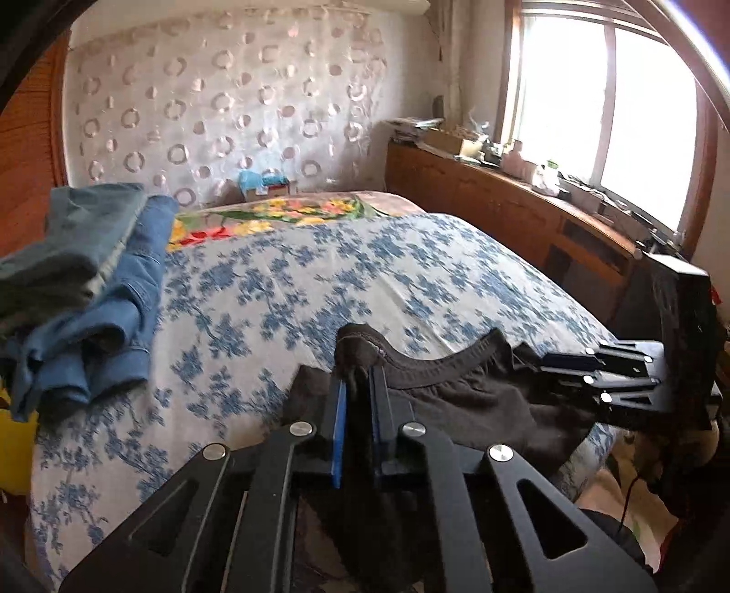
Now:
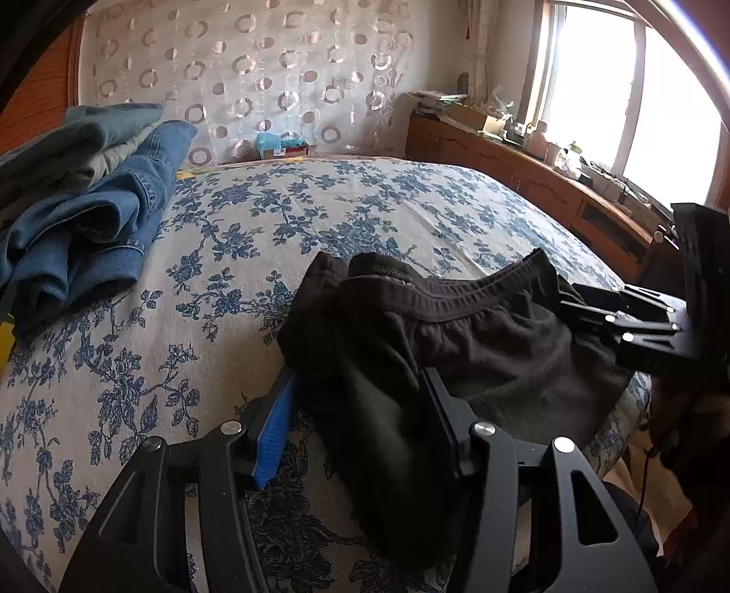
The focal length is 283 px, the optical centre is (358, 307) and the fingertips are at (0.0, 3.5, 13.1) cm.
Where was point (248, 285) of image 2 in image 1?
[245, 384]
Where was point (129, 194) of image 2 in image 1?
[128, 305]
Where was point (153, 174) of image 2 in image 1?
[146, 277]
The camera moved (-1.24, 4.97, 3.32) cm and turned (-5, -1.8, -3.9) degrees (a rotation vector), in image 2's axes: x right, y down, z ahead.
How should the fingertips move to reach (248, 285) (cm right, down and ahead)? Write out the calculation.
Match in image 1: (245, 384)
Lens distortion: too large to triangulate
Depth ~ 17.0 cm
Right of the camera ~ -6.9 cm
Down from the camera ~ -1.4 cm
Offset = (right, down, depth) - fingertips = (-6.9, -1.4, 17.0) - (0.0, 3.5, 13.1) = (-6.9, -4.9, 3.9) cm
Between the fingers? no
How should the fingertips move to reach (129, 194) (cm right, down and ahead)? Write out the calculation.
Match in image 1: (128, 305)
Lens distortion: too large to triangulate
Depth ~ 13.2 cm
Right of the camera ~ -15.5 cm
Down from the camera ~ -7.7 cm
Offset = (right, down, depth) - fingertips = (-15.5, -7.7, 13.2) - (0.0, 3.5, 13.1) = (-15.5, -11.2, 0.1) cm
Between the fingers? no
